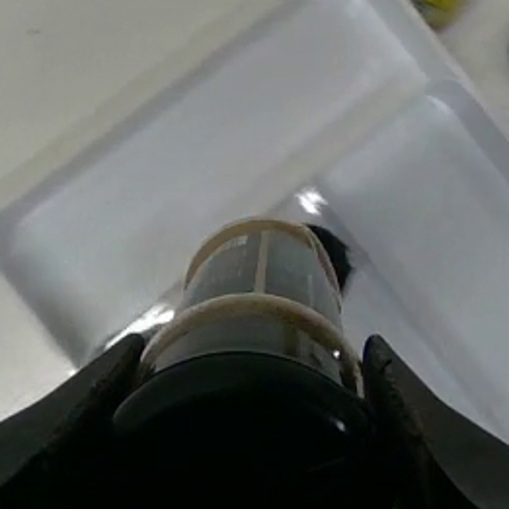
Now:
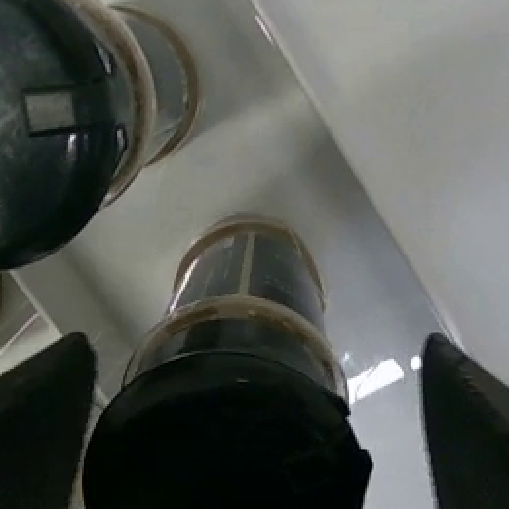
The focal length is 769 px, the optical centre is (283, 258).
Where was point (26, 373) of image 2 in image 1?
on the gripper
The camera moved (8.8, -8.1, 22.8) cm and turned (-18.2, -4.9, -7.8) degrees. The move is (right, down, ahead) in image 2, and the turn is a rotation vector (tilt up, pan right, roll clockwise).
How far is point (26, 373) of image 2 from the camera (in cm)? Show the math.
In image 1: it moves with the camera, so can't triangulate
Depth ≈ 11.8 cm
